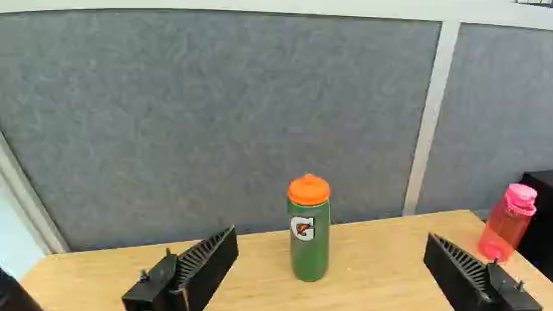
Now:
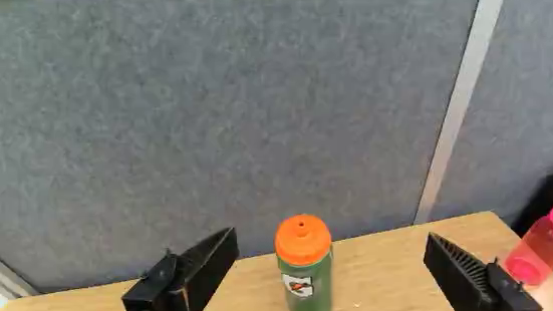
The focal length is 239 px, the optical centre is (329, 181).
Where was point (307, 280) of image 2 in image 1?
[310, 221]
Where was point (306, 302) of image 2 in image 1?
[307, 251]
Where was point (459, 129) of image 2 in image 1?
[434, 133]
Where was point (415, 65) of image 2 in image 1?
[396, 80]
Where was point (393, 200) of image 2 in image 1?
[383, 192]
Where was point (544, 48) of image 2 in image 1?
[494, 73]
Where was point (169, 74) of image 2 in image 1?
[222, 73]
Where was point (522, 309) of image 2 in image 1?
on the gripper
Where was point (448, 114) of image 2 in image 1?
[424, 120]
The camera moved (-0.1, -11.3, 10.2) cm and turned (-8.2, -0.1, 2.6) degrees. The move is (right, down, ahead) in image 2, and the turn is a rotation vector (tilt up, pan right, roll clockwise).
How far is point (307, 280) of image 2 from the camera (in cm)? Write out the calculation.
In image 1: (310, 221)
Lens distortion: small
With the camera's turn undone = (310, 221) rotated by (8.2, 0.1, -2.6) degrees = (312, 187)
Parallax in y = 187 - 280 = -93 px
Pixels from centre = 187 - 181 = 6 px
Depth = (focal length · move down - pixels from centre · move ahead) / parallax = (239 · (-11.3) - 6 · 10.2) / (-93) = (-2700.7 - 61.2) / (-93) = -2761.9 / (-93) = 29.7 cm
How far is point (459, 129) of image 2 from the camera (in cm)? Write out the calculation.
In image 1: (434, 133)
Lens distortion: small
With the camera's turn undone = (434, 133) rotated by (8.2, 0.1, -2.6) degrees = (436, 91)
Parallax in y = 91 - 129 = -38 px
Pixels from centre = 91 - 181 = -90 px
Depth = (focal length · move down - pixels from centre · move ahead) / parallax = (239 · (-11.3) - (-90) · 10.2) / (-38) = (-2700.7 - (-918)) / (-38) = -1782.7 / (-38) = 46.9 cm
